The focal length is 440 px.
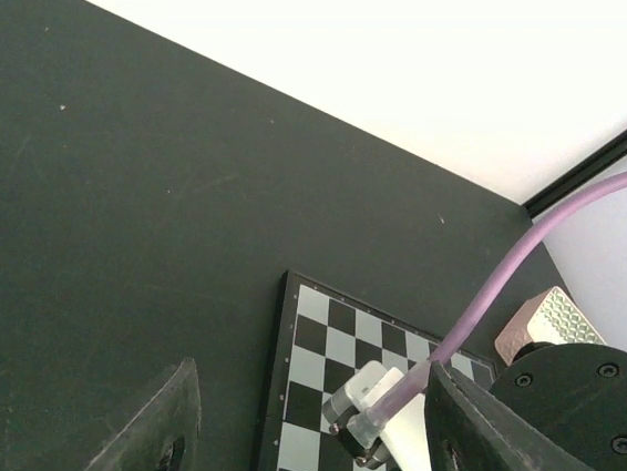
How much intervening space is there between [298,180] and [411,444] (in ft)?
1.212

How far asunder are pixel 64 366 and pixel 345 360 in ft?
0.717

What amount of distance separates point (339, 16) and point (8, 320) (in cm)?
52.0

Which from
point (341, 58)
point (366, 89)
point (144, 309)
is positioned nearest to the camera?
point (144, 309)

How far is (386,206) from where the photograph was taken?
0.598 m

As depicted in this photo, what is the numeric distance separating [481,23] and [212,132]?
0.413 m

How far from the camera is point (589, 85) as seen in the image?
71.5 centimetres

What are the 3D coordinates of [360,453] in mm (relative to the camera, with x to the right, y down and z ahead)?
(23, 105, 206)

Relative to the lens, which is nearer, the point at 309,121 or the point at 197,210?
the point at 197,210

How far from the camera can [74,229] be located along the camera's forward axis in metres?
0.333

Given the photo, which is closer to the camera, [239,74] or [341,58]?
[239,74]

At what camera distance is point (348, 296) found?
1.423 feet

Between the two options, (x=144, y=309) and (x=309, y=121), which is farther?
(x=309, y=121)

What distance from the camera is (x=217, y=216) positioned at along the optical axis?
1.380ft

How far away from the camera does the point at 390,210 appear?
0.599 meters

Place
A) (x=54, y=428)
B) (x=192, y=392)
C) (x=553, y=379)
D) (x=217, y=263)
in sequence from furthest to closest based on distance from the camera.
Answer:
(x=217, y=263), (x=54, y=428), (x=553, y=379), (x=192, y=392)

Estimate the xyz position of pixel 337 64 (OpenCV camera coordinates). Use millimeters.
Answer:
(35, -250, 638)

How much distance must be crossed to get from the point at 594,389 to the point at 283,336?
256 mm

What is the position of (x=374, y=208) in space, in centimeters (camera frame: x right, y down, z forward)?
(8.2, -3.5, 58.0)

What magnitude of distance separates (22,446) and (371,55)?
23.63 inches

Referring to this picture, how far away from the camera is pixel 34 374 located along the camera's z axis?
0.264 meters

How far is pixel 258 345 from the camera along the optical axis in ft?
1.190

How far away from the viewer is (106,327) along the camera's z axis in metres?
0.304
